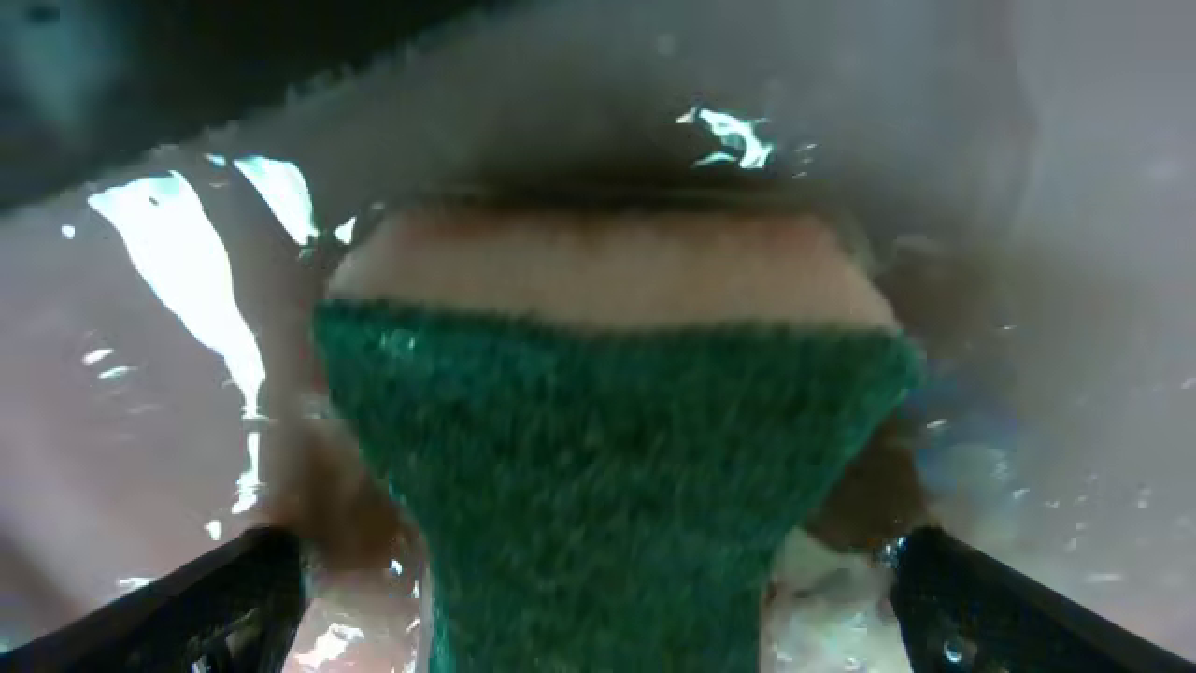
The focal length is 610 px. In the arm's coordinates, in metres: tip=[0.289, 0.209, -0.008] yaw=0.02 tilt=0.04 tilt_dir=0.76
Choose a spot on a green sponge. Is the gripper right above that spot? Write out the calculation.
Green sponge: pixel (617, 466)
Going straight down, the gripper lands at: (594, 553)
Error right in the picture: about 0.003 m
Error up in the picture: about 0.031 m
Picture right, in the arm's axes = (cos(yaw), sin(yaw)) = (cos(0.02), sin(0.02)) = (1.000, 0.020)
Picture up, in the arm's axes = (-sin(yaw), cos(yaw)) = (-0.020, 1.000)
Move = error right * picture right + error up * picture up = 0.003 * (1.000, 0.020) + 0.031 * (-0.020, 1.000) = (0.002, 0.031) m
Target = tip + move = (0.289, 0.209) + (0.002, 0.031) = (0.291, 0.240) m
Distance to move = sqrt(0.002^2 + 0.031^2) = 0.031 m
Lined up (within 0.02 m)? 0.031 >= 0.02, so no
